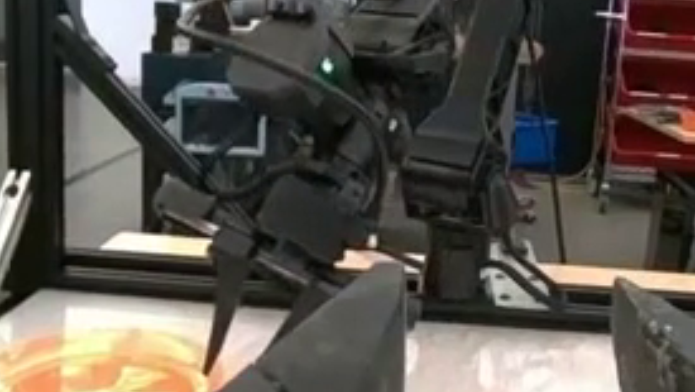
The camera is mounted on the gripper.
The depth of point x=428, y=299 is 27.3 in.
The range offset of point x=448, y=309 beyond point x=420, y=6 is 5.0 in.
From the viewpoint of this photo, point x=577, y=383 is 23.0 in away.
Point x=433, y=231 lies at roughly 27.4 in from the camera.
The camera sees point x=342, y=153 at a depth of 20.4 in.
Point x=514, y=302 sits 27.0 in from the camera.
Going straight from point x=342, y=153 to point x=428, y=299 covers 8.7 in.
